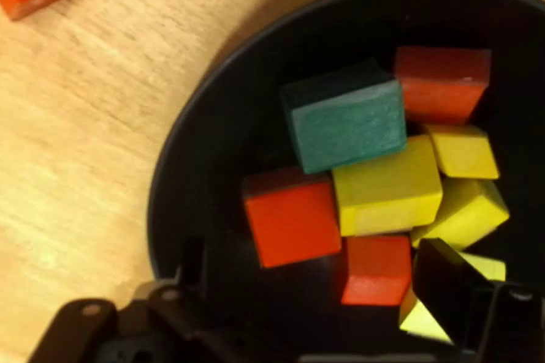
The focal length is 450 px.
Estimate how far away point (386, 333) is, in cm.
22.1
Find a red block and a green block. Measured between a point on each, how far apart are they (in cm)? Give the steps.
Red block: pixel (294, 221), depth ≈ 19.5 cm
Green block: pixel (350, 126), depth ≈ 16.2 cm
Difference in the image plane ≈ 3.8 cm
Depth difference = 19.5 - 16.2 = 3.3 cm
Distance = sqrt(difference in the image plane^2 + depth difference^2) = sqrt(3.8^2 + 3.3^2) = 5.0 cm
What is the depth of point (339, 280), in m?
0.212
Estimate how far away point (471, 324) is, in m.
0.129
